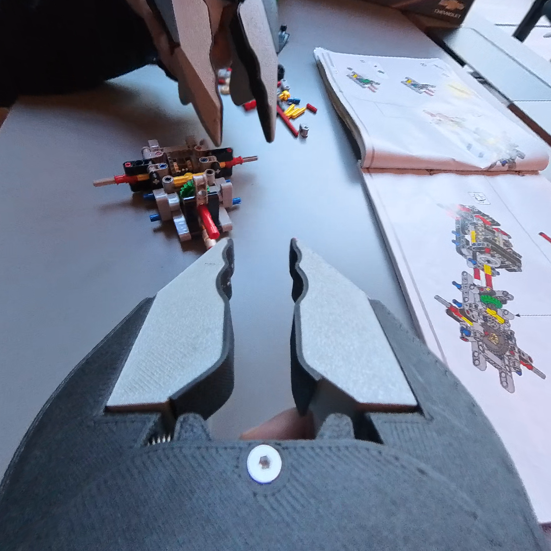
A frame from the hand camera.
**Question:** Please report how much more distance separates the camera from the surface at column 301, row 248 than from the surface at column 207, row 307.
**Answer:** around 35 millimetres

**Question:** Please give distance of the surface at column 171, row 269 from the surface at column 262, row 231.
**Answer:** around 75 millimetres

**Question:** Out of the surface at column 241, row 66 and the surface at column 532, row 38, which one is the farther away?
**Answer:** the surface at column 532, row 38

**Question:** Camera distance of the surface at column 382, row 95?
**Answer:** around 345 millimetres

